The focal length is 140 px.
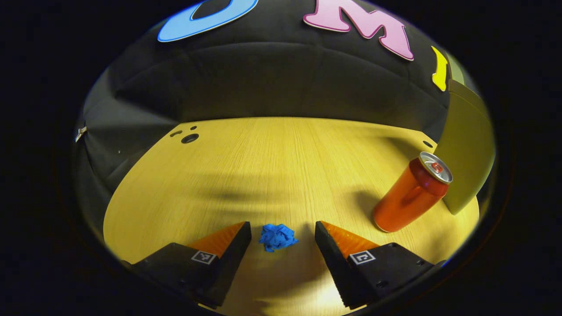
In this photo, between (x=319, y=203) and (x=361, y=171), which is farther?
(x=361, y=171)

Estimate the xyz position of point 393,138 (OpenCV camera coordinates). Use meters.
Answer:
(0.375, -0.076, 0.358)

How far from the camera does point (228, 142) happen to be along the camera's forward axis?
0.31m

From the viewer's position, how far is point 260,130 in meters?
0.35

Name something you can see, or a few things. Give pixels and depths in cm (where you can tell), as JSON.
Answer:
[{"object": "can", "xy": [411, 193]}, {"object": "counter", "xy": [281, 167], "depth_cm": 24.4}]

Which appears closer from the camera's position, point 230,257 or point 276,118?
point 230,257

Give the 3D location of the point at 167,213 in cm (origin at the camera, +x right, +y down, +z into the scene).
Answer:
(-17.4, 9.5, 14.6)

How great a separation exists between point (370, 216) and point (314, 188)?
0.331 ft

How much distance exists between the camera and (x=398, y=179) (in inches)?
4.84

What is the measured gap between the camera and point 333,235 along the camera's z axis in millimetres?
107

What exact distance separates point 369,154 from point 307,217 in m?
0.23

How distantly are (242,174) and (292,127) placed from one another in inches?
8.33

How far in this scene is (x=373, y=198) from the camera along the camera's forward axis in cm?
18.7

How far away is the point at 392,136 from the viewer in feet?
1.23

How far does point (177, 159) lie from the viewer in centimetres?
25.1

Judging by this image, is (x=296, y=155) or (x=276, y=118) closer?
(x=296, y=155)

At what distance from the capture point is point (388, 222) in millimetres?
122

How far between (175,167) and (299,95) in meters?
0.35
